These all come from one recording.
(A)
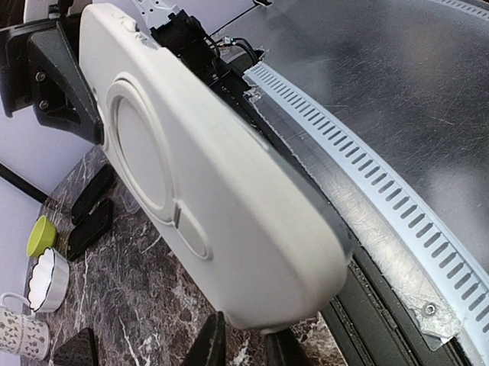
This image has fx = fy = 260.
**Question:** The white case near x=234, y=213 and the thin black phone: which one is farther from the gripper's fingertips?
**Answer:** the thin black phone

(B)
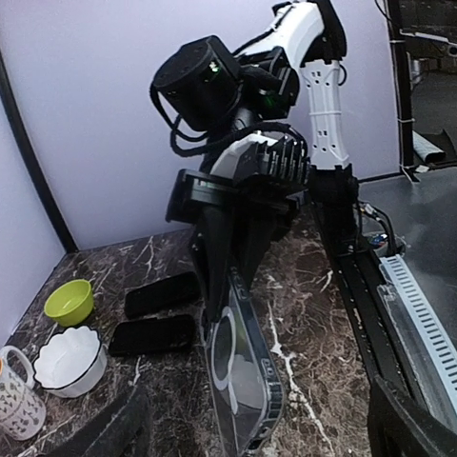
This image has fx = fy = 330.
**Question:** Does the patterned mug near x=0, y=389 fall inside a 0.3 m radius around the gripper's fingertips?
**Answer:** no

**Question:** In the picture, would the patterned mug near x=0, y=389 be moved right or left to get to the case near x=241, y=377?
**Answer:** right

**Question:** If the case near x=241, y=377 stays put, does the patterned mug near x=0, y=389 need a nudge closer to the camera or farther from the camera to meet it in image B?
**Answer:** closer

